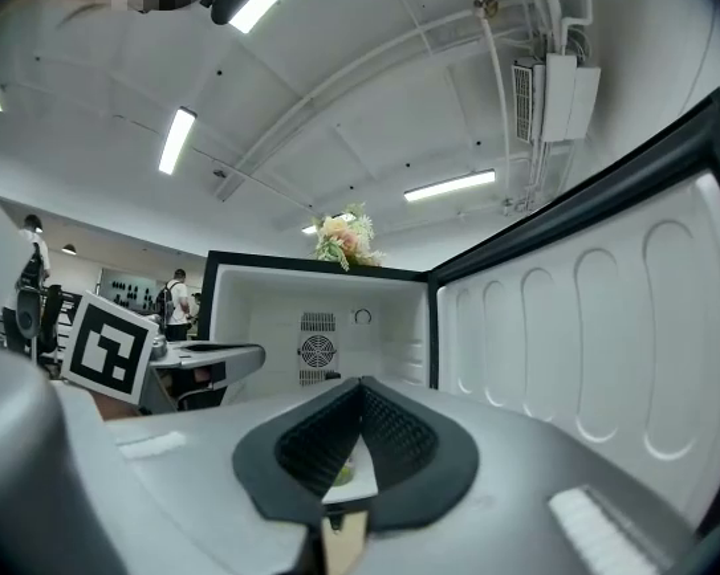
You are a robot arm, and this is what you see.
Depth estimate for the point at [264, 257], please.
1.0 feet
Does the point at [263, 212] or the point at [239, 280] sit farther from the camera?
The point at [263, 212]
In this image, which is closer: the point at [292, 322] or the point at [289, 231]?
The point at [292, 322]
Estimate the extra distance from the camera to the point at [259, 162] compared with the point at [403, 127].
1.4 feet
